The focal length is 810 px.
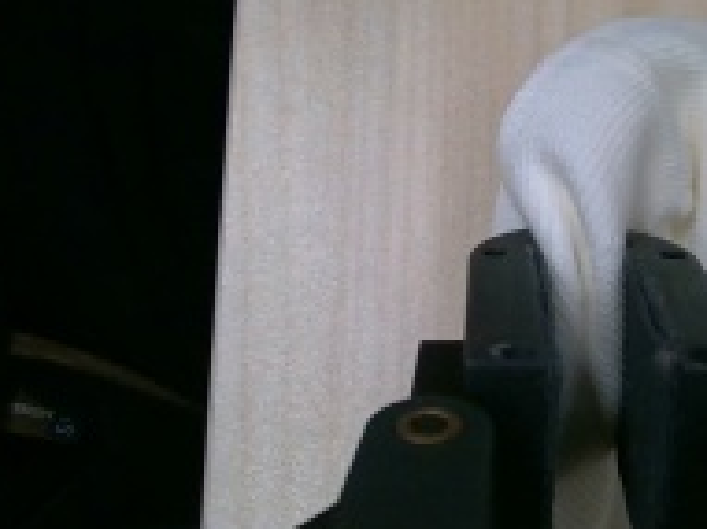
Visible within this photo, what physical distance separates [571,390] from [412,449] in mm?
30

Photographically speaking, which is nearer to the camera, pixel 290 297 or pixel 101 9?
pixel 290 297

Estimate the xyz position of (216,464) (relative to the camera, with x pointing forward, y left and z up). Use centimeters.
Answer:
(12.6, 2.0, -3.0)

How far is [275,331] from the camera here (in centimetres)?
12.9

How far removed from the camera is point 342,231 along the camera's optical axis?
130mm

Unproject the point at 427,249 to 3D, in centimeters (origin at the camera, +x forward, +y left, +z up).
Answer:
(12.6, -1.2, 0.2)

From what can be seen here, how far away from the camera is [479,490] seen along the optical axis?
5.9 cm

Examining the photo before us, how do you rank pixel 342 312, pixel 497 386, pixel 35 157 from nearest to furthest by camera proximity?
pixel 497 386, pixel 342 312, pixel 35 157

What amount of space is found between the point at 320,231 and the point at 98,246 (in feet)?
0.457

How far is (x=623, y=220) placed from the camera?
90mm

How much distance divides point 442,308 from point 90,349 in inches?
6.31

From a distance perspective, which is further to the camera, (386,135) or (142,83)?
(142,83)

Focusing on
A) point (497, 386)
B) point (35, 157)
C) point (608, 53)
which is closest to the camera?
point (497, 386)

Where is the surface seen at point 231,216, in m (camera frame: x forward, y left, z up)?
(0.135, 0.019, 0.008)

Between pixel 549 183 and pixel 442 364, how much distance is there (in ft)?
0.088

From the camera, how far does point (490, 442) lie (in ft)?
0.213

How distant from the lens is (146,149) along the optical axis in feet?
0.838

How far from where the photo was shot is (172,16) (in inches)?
10.46

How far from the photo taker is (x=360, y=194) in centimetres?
13.1

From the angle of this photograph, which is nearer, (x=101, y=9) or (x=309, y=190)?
(x=309, y=190)

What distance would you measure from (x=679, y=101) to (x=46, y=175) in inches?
7.90

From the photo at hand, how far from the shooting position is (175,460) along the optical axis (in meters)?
0.254
